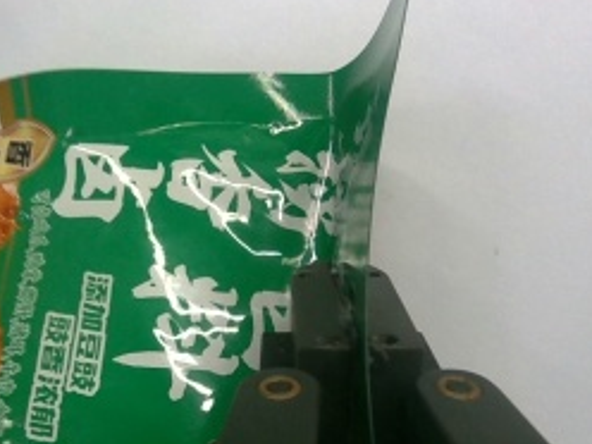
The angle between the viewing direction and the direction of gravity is 29°.
